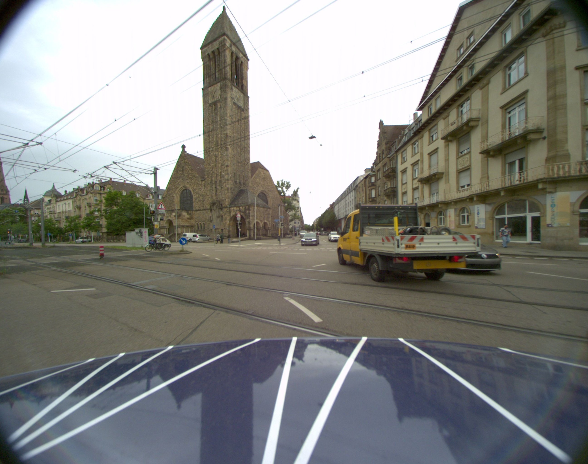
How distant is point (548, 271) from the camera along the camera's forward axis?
27.2ft

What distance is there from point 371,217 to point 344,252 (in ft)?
7.27

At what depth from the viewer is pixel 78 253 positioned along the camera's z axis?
1811 centimetres

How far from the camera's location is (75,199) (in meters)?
76.6

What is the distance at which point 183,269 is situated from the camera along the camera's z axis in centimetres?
905

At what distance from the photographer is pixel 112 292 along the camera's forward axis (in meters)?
5.89

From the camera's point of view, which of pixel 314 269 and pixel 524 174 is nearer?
pixel 314 269

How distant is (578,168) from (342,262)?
54.2ft

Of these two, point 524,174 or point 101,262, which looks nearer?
point 101,262

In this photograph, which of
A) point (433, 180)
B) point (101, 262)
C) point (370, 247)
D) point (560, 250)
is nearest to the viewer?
point (370, 247)

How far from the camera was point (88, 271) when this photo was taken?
931 cm

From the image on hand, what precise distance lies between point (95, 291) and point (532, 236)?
24894 millimetres

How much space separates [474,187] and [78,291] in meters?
27.5

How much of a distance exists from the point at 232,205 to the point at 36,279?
33916 mm

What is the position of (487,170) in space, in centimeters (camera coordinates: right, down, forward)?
(1714, -571, 1840)

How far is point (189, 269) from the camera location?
30.1 feet

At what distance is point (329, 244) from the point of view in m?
25.8

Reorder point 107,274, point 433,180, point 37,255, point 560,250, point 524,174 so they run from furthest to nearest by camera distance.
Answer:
point 433,180 → point 37,255 → point 524,174 → point 560,250 → point 107,274

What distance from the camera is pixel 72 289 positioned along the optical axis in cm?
632

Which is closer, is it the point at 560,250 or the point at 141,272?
the point at 141,272

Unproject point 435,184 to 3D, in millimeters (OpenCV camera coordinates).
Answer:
(17794, -6365, 26230)

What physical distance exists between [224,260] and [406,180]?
3258cm

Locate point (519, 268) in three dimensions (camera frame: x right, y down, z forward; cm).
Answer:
(966, 147, 889)
